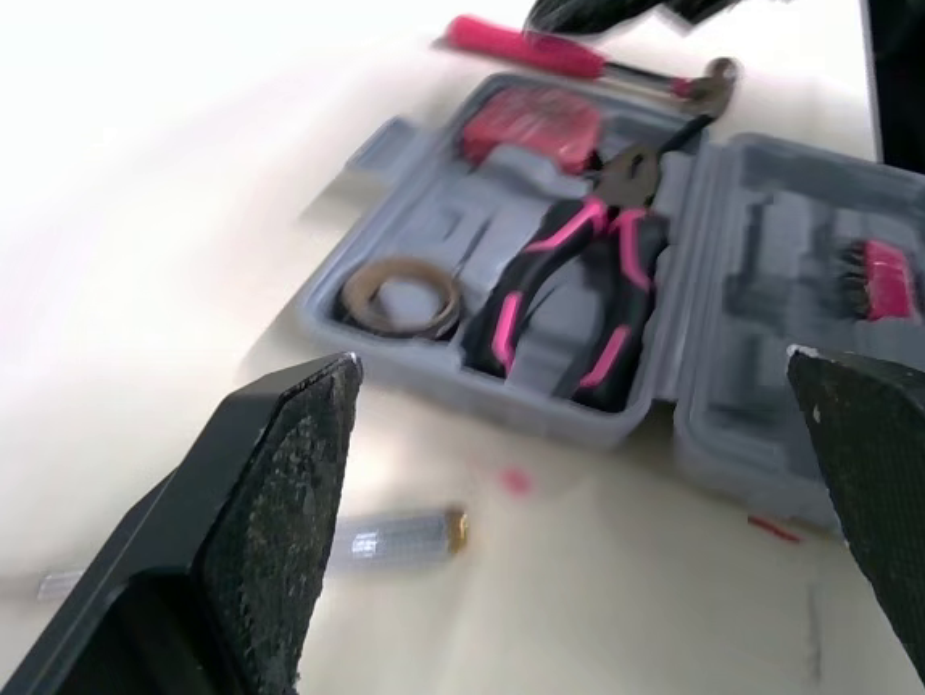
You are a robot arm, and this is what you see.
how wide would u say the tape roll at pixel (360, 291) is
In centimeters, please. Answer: 4.0
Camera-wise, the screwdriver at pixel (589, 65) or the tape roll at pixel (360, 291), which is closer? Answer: tape roll
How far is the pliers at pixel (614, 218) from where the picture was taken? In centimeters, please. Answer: 26.7
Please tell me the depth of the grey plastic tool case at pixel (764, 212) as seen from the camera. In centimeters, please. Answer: 27.8
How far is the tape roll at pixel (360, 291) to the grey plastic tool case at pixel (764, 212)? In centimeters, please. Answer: 17.7
